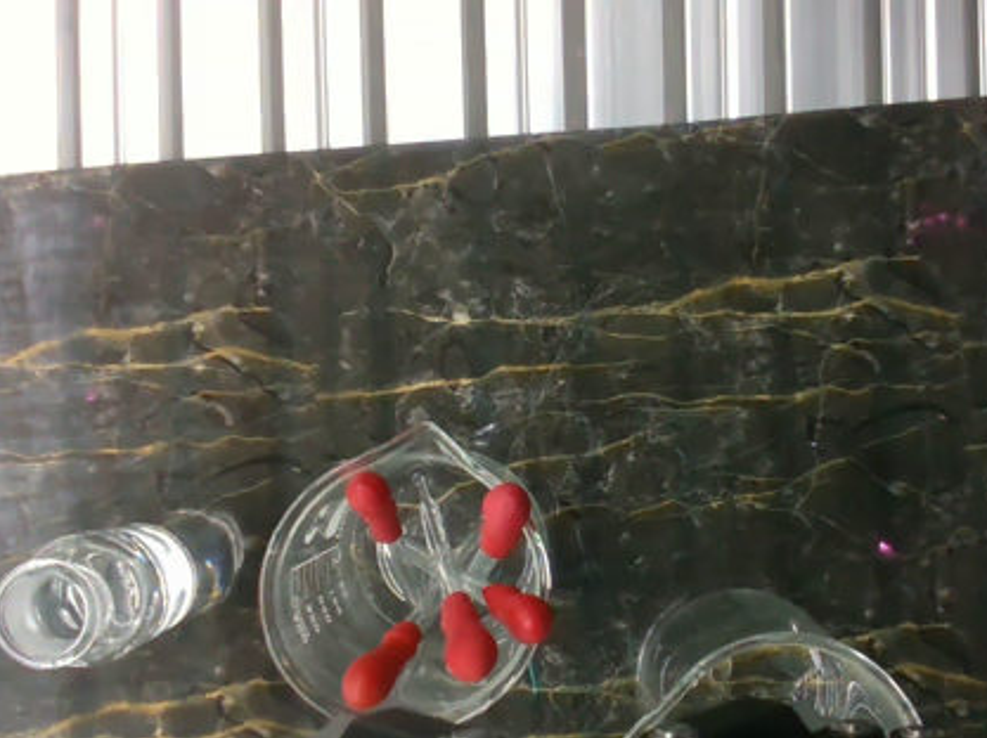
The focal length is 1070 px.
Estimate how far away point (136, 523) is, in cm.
42.0
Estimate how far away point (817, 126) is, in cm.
42.5
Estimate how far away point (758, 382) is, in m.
0.424
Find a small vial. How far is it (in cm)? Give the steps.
Location: (114, 583)
Endpoints: (104, 531), (134, 648)
Apparent span = sqrt((134 - 104)**2 + (648 - 531)**2) = 121 px
Real span ~ 4.2 cm
Distance from the camera = focal length * real span / apparent span = 1070 * 4.2 / 121 = 37.1 cm
